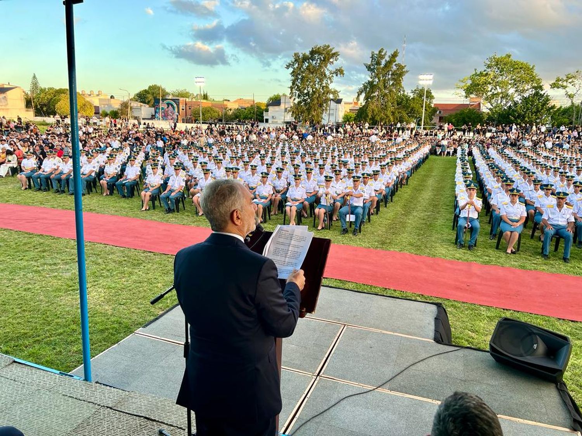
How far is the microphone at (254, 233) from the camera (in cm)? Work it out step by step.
Edge pixels: (262, 226), (246, 244)
Real size across the line of sight: about 14.8 cm
Size in pixels = sqrt((262 - 246)^2 + (244 - 226)^2) = 24 px
Focal length: about 400 px
Depth = focal length * real size / size in pixels = 400 * 14.8 / 24 = 246.7 cm
